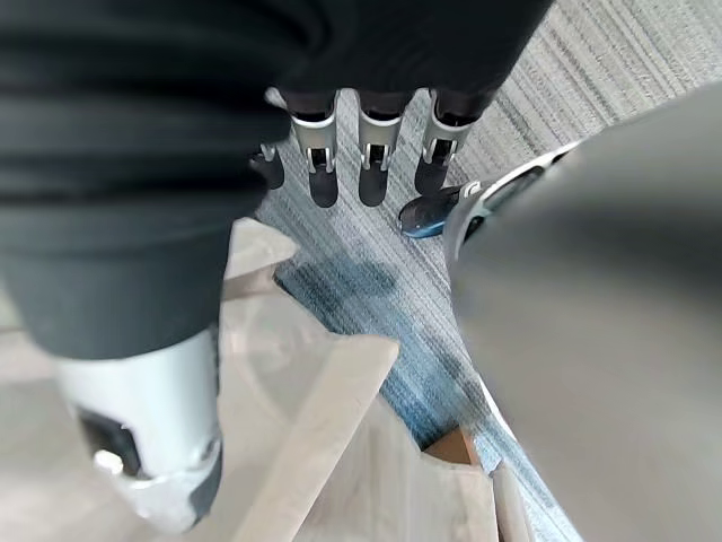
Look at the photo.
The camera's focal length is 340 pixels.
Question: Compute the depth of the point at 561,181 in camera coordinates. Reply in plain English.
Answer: 0.122m or so.

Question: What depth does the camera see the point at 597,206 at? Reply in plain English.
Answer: Around 0.101m.

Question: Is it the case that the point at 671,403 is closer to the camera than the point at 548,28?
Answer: Yep

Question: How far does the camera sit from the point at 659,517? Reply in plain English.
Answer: Approximately 0.069m.

